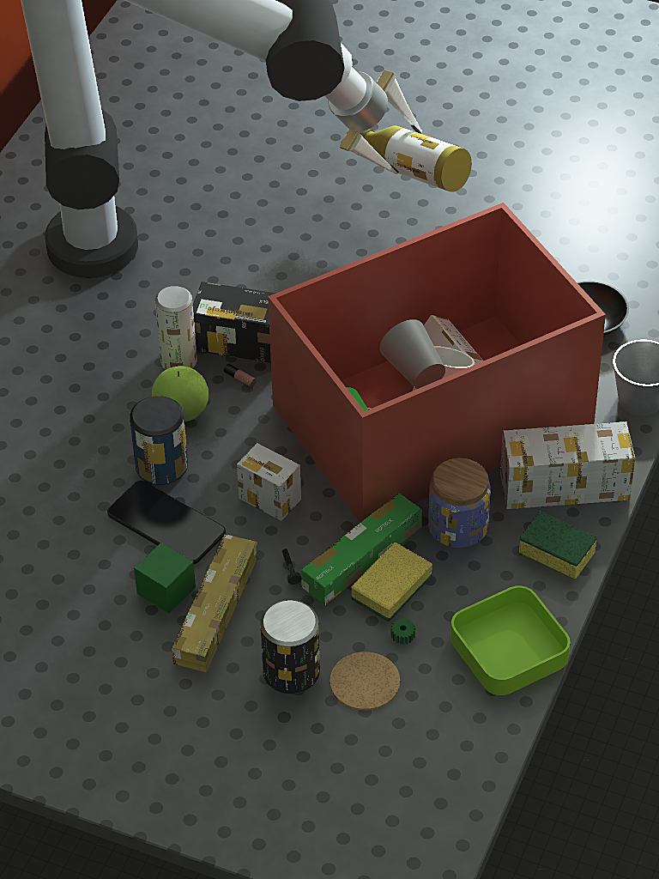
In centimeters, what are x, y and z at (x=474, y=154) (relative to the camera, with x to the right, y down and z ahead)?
(23.0, -45.4, 373.9)

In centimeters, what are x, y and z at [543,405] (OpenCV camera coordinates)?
(29.7, -4.7, 325.3)

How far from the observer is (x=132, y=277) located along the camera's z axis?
356.0 centimetres

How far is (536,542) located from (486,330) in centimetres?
43.5

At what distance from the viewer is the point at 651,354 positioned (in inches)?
132.23

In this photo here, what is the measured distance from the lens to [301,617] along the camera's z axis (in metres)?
2.982

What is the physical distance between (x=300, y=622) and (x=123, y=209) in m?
0.908

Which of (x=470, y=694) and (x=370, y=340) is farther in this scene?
(x=370, y=340)

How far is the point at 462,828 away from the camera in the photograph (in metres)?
2.898

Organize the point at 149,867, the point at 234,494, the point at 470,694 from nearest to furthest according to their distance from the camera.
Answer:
1. the point at 470,694
2. the point at 234,494
3. the point at 149,867

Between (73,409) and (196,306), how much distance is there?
232mm

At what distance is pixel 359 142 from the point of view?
3.417 metres

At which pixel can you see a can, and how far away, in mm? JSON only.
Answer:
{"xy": [159, 439], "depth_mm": 3206}

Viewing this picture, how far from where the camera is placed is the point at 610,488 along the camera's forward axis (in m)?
3.228

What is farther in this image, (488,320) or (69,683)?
(488,320)

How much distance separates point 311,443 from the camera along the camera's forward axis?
328.6cm

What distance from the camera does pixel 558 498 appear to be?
3233 millimetres

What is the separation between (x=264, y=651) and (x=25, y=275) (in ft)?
2.821
